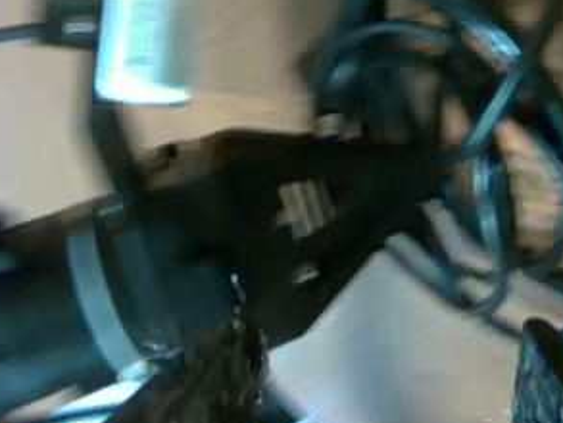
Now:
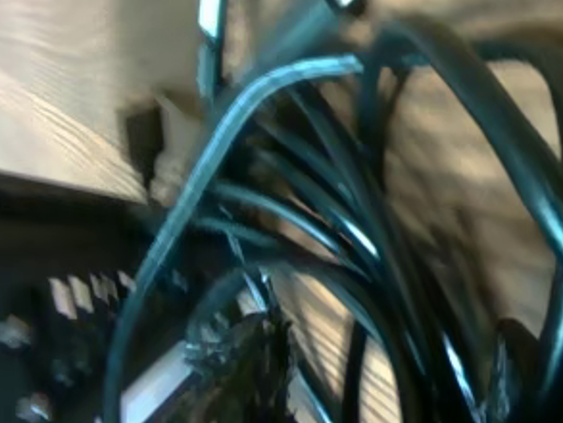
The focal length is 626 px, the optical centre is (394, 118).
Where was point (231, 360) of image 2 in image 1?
on the gripper
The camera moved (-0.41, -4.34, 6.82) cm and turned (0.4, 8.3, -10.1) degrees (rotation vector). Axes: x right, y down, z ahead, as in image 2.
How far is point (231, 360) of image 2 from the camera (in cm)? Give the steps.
Same point in image 1: it moves with the camera, so can't triangulate
Estimated depth ≈ 7.5 cm
